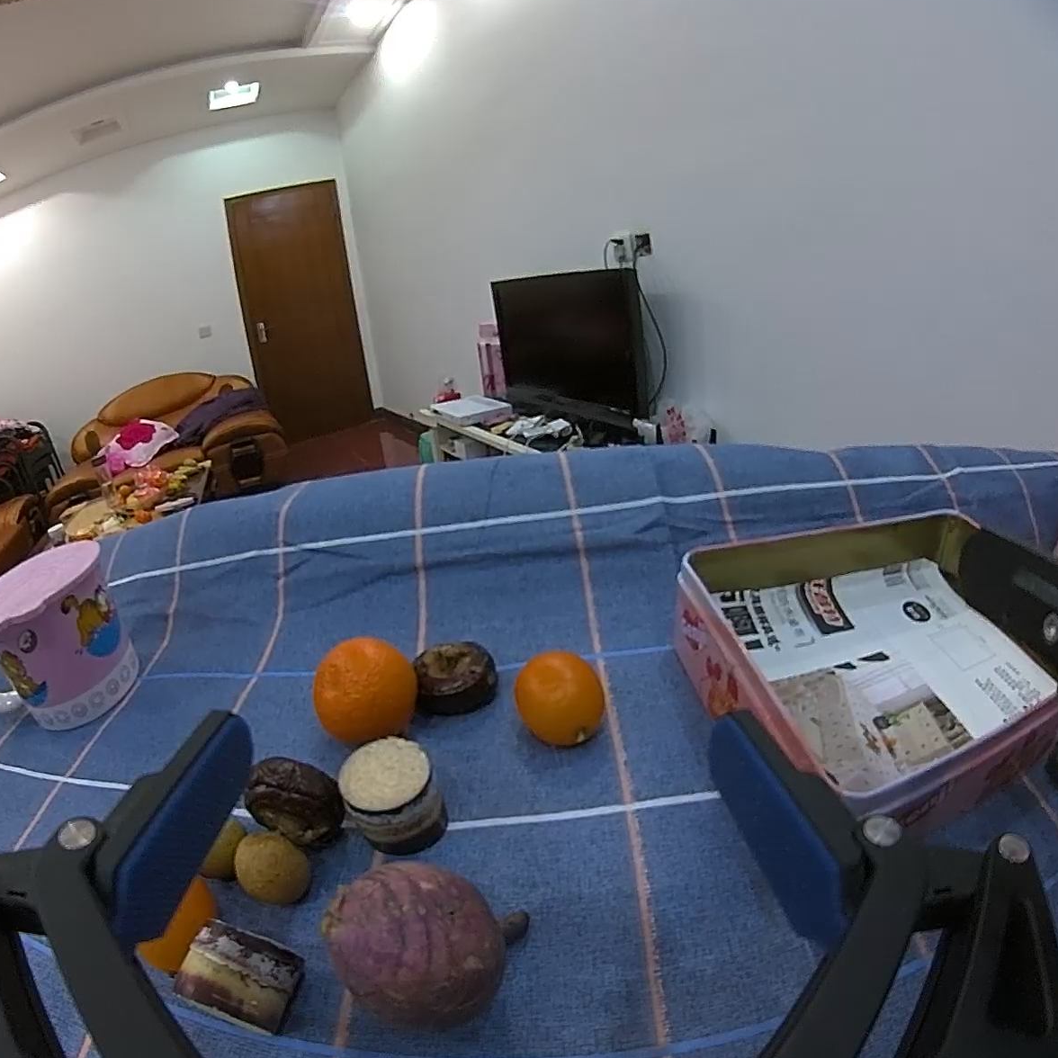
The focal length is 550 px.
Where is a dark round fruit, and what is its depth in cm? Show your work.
Location: (454, 677)
Edges: (454, 641), (459, 715)
Span in the image = √((459 - 454)² + (715 - 641)²) = 74 px
Physical span ≈ 3.3 cm
Depth = focal length × physical span / span in the image = 550 × 3.3 / 74 = 24.5 cm
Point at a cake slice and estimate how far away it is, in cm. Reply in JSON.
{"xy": [237, 987], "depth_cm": 10.6}
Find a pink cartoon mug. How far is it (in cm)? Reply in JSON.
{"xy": [52, 633], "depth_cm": 23.1}
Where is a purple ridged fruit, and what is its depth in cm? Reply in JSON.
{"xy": [416, 943], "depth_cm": 10.4}
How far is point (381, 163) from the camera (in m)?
2.903
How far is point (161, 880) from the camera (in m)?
0.064
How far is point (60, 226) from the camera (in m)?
2.652
